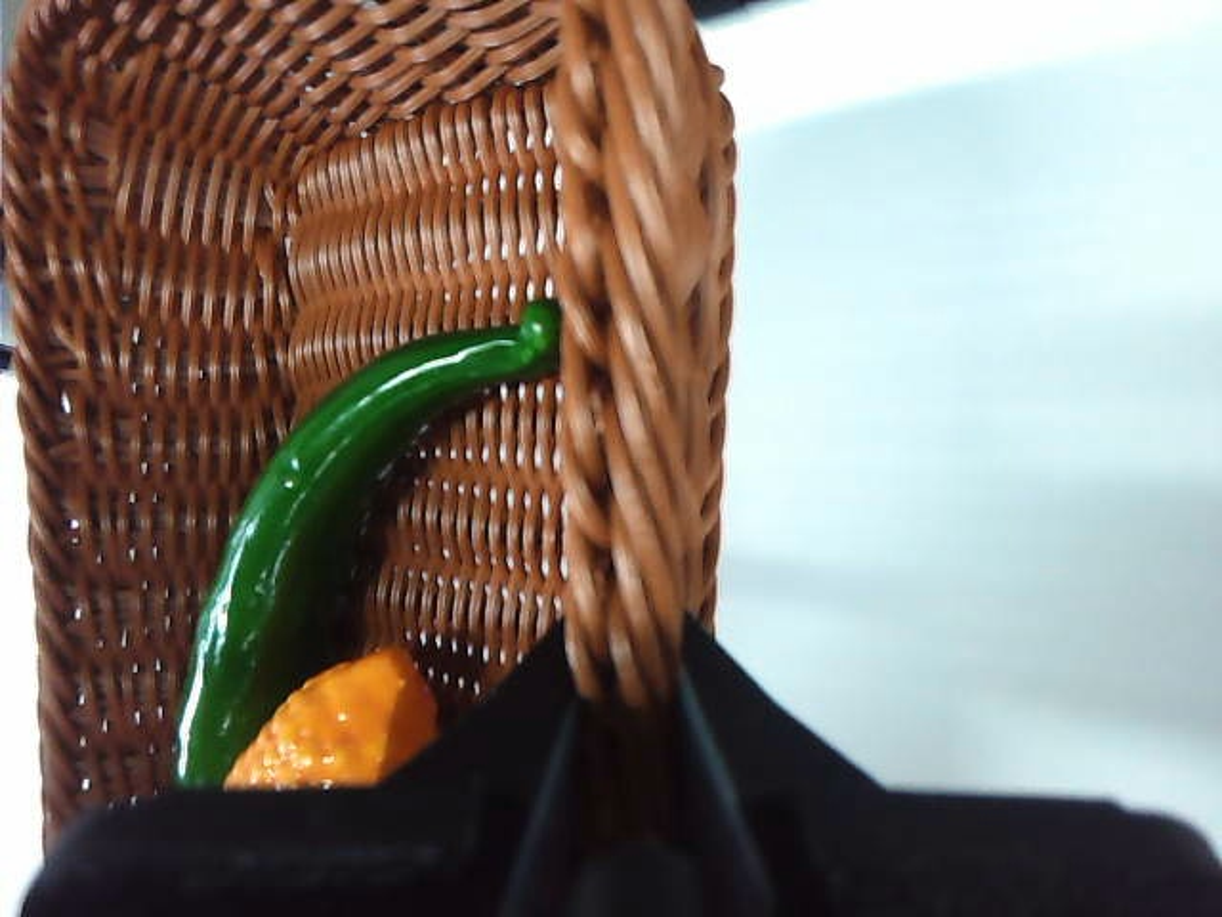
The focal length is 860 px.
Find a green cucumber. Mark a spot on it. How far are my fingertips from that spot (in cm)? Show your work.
Where the fingertips would meet: pixel (633, 662), depth ≈ 12.3 cm
Green cucumber: pixel (304, 516), depth ≈ 19.6 cm
Forward = object depth - fingertip depth = 19.6 - 12.3 = 7.3 cm
Right of the fingertips ≈ -7.4 cm
Down from the fingertips ≈ -1.6 cm
Distance = √(forward² + right² + down²) = √(7.3² + (-7.4)² + (-1.6)²) = 10.5 cm
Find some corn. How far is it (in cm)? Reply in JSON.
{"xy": [344, 726], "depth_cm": 17.7}
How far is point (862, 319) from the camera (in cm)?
31.5
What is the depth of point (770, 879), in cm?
6.6
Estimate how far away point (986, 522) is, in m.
0.27
